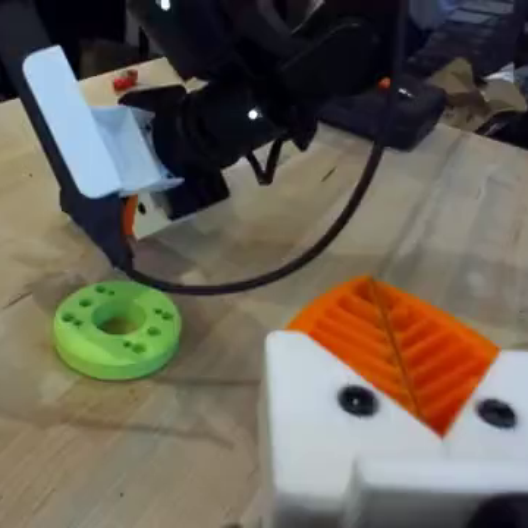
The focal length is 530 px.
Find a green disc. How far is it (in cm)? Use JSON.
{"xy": [118, 320], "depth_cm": 39.9}
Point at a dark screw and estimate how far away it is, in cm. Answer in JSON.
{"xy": [355, 396], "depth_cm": 11.4}
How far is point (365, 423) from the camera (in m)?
0.107
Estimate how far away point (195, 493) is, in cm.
30.2
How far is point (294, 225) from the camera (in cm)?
56.0
